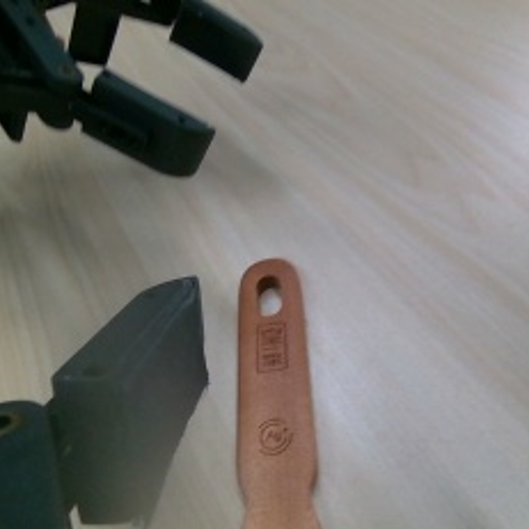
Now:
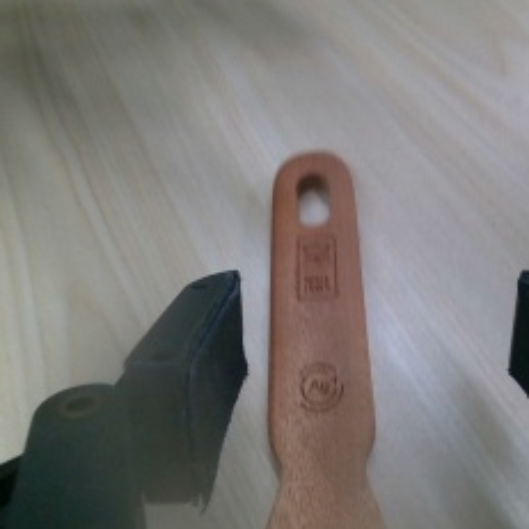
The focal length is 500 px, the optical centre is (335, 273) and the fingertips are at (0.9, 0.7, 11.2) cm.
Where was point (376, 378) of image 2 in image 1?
[319, 427]
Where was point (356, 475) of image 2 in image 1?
[302, 500]
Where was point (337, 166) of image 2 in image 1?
[287, 268]
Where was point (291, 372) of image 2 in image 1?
[253, 426]
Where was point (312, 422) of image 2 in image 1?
[269, 463]
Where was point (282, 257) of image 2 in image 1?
[246, 341]
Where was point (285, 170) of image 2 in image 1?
[247, 274]
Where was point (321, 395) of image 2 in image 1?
[275, 442]
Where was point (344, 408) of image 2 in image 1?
[293, 450]
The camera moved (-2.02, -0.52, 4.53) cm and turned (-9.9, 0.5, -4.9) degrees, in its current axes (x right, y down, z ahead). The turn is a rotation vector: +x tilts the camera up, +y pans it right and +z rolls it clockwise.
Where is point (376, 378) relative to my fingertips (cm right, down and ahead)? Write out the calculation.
Same point in image 1: (319, 427)
Lens distortion: small
Without the rotation = (319, 427) rotated by (9.9, -0.5, 4.9) degrees = (306, 334)
Disparity in x = 306 − 376 = -70 px
Pixels from centre = 306 − 335 = -29 px
Depth = (focal length × move right − pixels from centre × move ahead) ÷ disparity = (500 × (-2.02) − (-29) × 4.53) ÷ (-70) = (-1010 − (-131.37)) ÷ (-70) = -878.63 ÷ (-70) = 12.6 cm
Right of the camera = (x − centre x) × depth ÷ focal length = (376 − 335) × 12.6 ÷ 500 = 1.0 cm
Down from the camera = (y − centre y) × depth ÷ focal length = (378 − 273) × 12.6 ÷ 500 = 2.6 cm
From the fingertips = (right, down, depth) − fingertips = (1.0, 2.6, 12.6) − (0.9, 0.7, 11.2) = (0.1, 1.9, 1.4) cm
Between the fingers? no
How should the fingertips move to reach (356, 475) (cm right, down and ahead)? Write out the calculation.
Same point in image 1: (302, 500)
Lens distortion: small
Without the rotation = (302, 500) rotated by (9.9, -0.5, 4.9) degrees = (285, 399)
Disparity in y = 399 − 475 = -76 px
Pixels from centre = 399 − 273 = 126 px
Depth = (focal length × move down − pixels from centre × move ahead) ÷ disparity = (500 × (-0.52) − 126 × 4.53) ÷ (-76) = (-260 − 570.78) ÷ (-76) = -830.78 ÷ (-76) = 10.9 cm
Right of the camera = (x − centre x) × depth ÷ focal length = (356 − 335) × 10.9 ÷ 500 = 0.5 cm
Down from the camera = (y − centre y) × depth ÷ focal length = (475 − 273) × 10.9 ÷ 500 = 4.4 cm
From the fingertips = (right, down, depth) − fingertips = (0.5, 4.4, 10.9) − (0.9, 0.7, 11.2) = (-0.4, 3.7, -0.3) cm
Between the fingers? no
